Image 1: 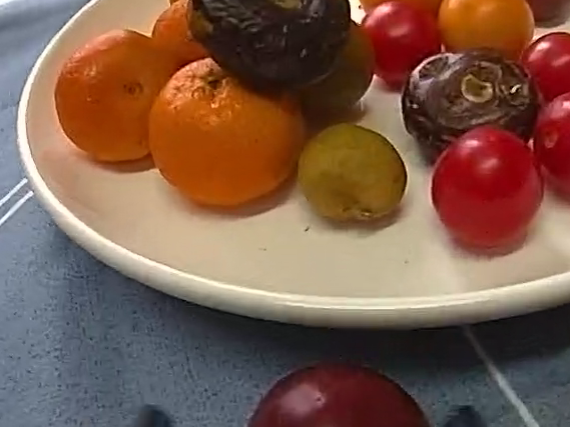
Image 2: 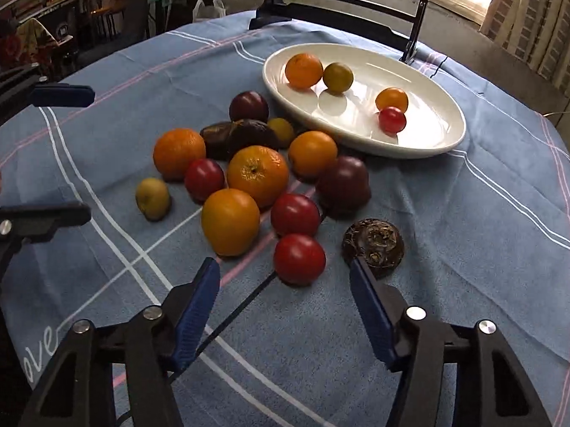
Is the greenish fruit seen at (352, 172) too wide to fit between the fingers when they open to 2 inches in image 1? Nope
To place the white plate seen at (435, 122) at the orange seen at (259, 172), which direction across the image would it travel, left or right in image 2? left
